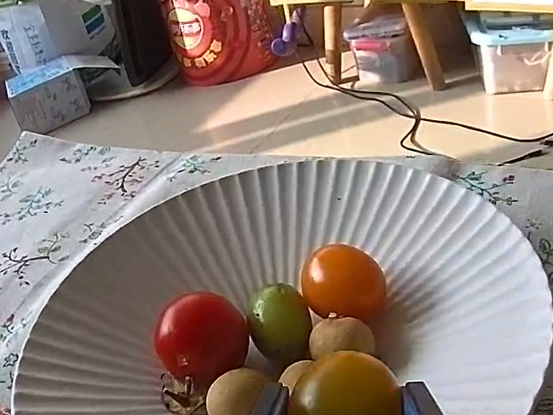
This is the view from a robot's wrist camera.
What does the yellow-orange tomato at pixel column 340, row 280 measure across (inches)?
1.3 in
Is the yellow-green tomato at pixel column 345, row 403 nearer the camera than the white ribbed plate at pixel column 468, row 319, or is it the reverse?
the yellow-green tomato
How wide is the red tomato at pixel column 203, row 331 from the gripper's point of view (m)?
0.037 m
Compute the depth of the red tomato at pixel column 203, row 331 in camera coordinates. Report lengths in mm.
232 mm
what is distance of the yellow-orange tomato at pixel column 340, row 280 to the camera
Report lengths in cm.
24.6 cm
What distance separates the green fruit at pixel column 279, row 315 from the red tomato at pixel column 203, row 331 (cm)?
3.1 cm
